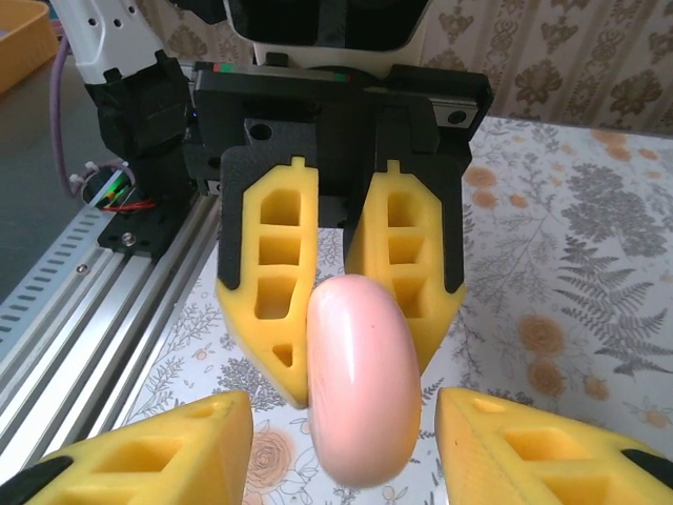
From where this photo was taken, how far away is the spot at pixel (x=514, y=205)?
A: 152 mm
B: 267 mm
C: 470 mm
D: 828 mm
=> C: 470 mm
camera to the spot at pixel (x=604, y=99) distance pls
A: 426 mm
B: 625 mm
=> B: 625 mm
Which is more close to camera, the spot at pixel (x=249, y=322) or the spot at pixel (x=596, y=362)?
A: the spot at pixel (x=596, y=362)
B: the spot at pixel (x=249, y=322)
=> B: the spot at pixel (x=249, y=322)
